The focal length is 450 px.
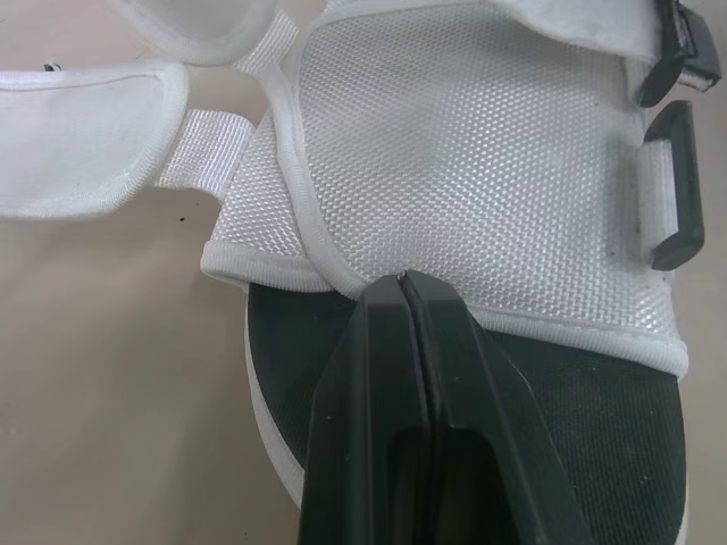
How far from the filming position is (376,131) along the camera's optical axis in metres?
0.114

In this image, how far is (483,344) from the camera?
67 mm

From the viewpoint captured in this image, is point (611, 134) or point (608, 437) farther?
point (611, 134)

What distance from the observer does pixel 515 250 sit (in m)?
0.096

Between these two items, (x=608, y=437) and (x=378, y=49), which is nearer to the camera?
(x=608, y=437)

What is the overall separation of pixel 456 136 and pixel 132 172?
0.309 feet

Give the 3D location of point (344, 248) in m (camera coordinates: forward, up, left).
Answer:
(0.101, 0.006, 0.005)

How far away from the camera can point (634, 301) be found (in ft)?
0.299

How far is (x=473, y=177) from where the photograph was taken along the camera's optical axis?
10.4cm

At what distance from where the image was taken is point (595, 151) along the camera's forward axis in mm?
107

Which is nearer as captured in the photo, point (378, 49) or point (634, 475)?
point (634, 475)

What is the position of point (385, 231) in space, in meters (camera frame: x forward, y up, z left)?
(0.101, 0.010, -0.005)

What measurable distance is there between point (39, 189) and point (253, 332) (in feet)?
0.299

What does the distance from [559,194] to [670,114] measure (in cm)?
3.4

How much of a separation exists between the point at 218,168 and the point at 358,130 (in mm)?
41

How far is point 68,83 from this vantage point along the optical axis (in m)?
0.156

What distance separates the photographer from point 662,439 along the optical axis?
87 mm

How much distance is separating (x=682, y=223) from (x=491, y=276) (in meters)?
0.039

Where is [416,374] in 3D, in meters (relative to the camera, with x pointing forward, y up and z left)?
(0.061, -0.014, -0.007)

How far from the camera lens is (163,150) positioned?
12.9 cm

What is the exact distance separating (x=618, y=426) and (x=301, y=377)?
6.5 centimetres
